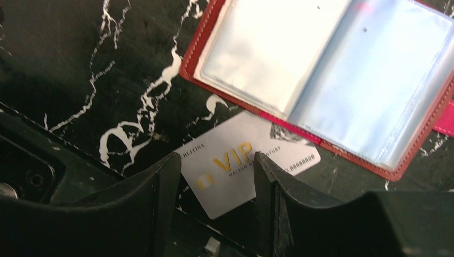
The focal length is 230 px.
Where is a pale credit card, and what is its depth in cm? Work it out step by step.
Position in the image: (218, 155)
Opposite edges: (190, 187), (289, 132)
Apparent size = √((289 − 190)² + (187 − 132)²) = 113 px
Physical size ≈ 7.5 cm
Depth = focal length × physical size ÷ apparent size = 230 × 7.5 ÷ 113 = 15.3 cm
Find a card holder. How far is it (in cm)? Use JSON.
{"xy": [356, 91], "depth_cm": 13.6}
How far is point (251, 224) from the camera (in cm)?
15.9
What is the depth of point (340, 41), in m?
0.134
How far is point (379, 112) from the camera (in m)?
0.137
